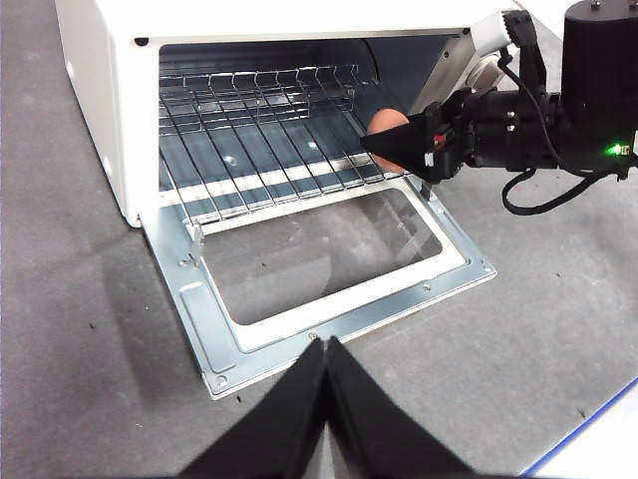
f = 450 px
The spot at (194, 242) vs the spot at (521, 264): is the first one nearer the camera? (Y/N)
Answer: Y
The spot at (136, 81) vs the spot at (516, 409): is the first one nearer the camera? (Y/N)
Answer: Y
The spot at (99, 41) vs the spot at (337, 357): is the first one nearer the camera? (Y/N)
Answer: N
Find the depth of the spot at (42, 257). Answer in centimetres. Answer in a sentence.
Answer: The spot at (42, 257) is at a depth of 36.2 cm.
